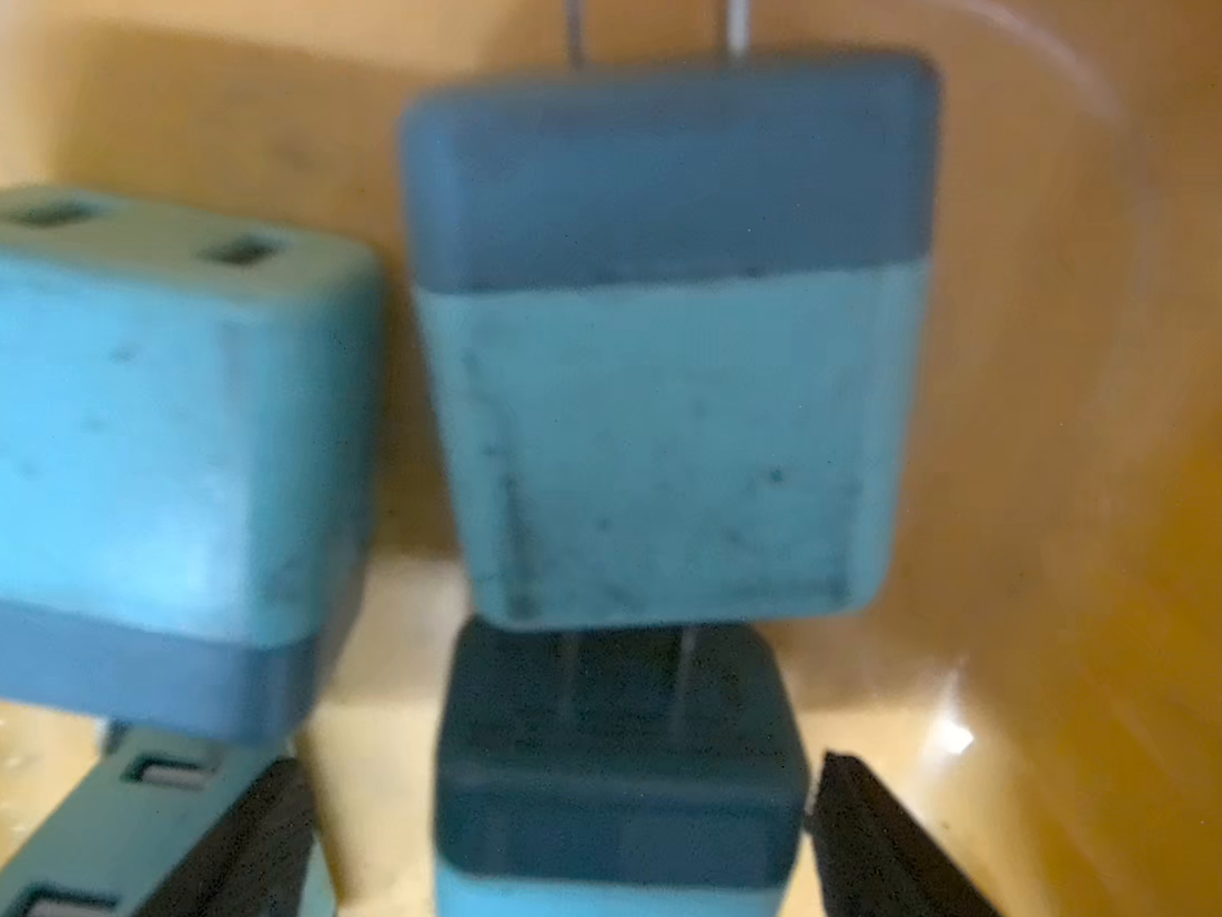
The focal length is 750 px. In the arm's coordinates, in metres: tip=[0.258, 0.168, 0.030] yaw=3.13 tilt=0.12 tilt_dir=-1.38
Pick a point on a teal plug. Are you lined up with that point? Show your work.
Teal plug: pixel (607, 878)
Spot straight below the gripper: (570, 814)
Offset right in the picture ≈ 0.005 m
Offset up in the picture ≈ 0.005 m, ignoring height (the point only appears below the landing spot because of the viewpoint)
Picture right, in the arm's axes = (cos(yaw), sin(yaw)) = (cos(3.13), sin(3.13)) = (-1.000, 0.012)
Picture up, in the arm's axes = (-sin(yaw), cos(yaw)) = (-0.012, -1.000)
Move = offset right × picture right + offset up × picture up = 0.005 × (-1.000, 0.012) + 0.005 × (-0.012, -1.000) = (-0.005, -0.005) m
Goal = tip + move = (0.258, 0.168) + (-0.005, -0.005) = (0.253, 0.163) m
Distance to move = √((-0.005)² + (-0.005)²) = 0.007 m
Lined up (within 0.02 m)? 0.007 < 0.02, so yes
